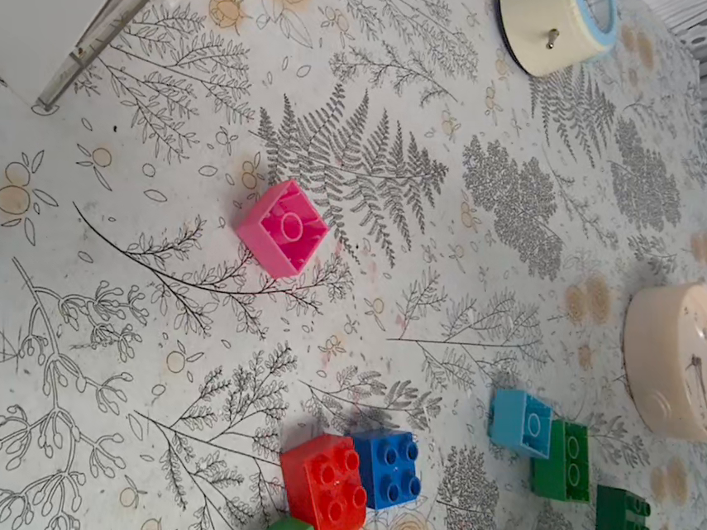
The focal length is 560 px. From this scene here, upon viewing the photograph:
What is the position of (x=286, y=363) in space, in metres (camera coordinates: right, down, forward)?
(-0.035, 0.046, 0.283)

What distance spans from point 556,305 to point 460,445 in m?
0.15

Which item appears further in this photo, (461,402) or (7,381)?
(461,402)

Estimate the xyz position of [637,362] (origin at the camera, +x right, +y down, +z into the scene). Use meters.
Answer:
(0.224, 0.074, 0.545)

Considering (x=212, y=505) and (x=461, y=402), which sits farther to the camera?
(x=461, y=402)

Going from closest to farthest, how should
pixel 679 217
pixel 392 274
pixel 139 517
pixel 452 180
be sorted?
pixel 139 517, pixel 392 274, pixel 452 180, pixel 679 217

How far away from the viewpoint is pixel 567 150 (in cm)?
53.0

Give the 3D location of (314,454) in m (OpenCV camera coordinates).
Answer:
(-0.020, 0.083, 0.268)

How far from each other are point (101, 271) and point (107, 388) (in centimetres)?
4.5

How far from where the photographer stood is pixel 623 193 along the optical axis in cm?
59.6

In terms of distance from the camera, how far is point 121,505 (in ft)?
0.70

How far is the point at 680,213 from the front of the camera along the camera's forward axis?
0.70 metres

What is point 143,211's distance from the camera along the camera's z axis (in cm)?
23.3

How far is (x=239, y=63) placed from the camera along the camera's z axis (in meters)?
0.28

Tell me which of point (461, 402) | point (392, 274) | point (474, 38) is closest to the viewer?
point (392, 274)

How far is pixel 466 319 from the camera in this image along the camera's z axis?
0.40 meters

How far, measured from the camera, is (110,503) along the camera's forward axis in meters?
0.21

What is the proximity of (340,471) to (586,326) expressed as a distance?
0.30 meters

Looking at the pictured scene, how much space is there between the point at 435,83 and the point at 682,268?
15.65 inches

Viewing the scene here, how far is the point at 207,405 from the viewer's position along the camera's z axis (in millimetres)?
247

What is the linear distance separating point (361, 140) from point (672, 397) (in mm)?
346

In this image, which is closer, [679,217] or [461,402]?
[461,402]

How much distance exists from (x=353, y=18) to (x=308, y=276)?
0.16 meters
